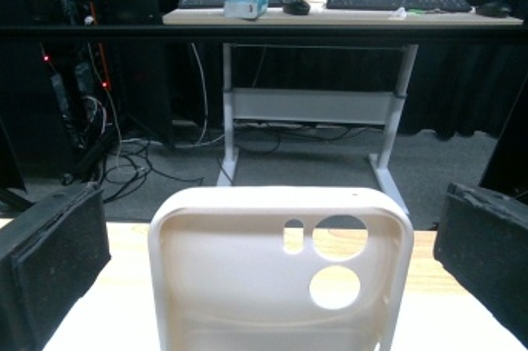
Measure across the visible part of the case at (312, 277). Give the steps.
True size ≈ 8.2 cm
Opposite edges: (153, 277), (405, 277)
Apparent size = 405 − 153 = 252 px
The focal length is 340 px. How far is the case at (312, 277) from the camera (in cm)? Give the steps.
Depth = focal length × true size ÷ apparent size = 340 × 8.2 ÷ 252 = 11.1 cm
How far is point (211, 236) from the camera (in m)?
0.11
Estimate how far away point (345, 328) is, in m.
0.13
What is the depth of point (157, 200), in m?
1.53
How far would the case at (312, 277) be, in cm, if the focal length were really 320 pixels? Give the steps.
Depth = focal length × true size ÷ apparent size = 320 × 8.2 ÷ 252 = 10.4 cm
